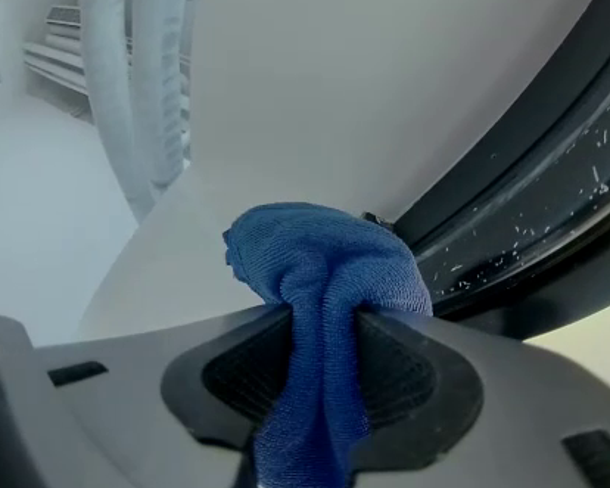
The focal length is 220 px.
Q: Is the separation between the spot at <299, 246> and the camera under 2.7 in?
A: No
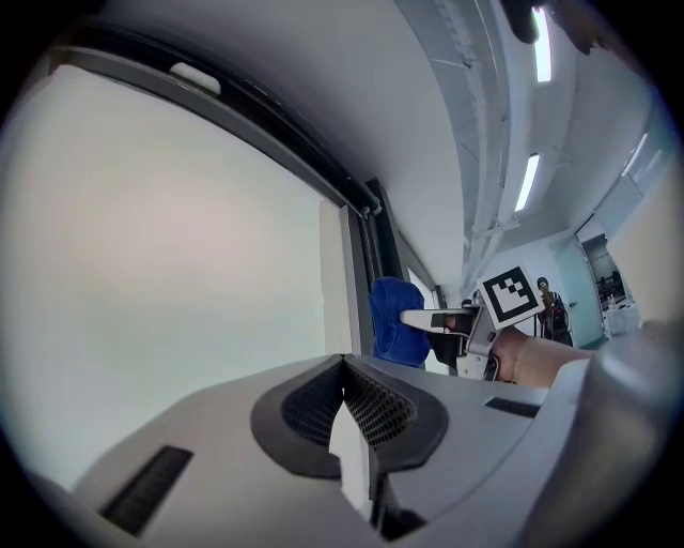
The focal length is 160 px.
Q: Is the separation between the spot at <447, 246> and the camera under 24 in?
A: No
